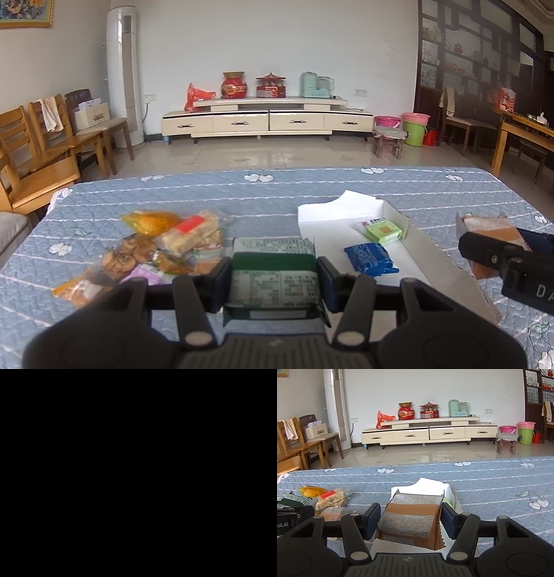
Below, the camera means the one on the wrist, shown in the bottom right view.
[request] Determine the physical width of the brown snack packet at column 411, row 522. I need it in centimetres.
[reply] 4.2
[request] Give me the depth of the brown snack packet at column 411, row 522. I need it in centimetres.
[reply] 11.3
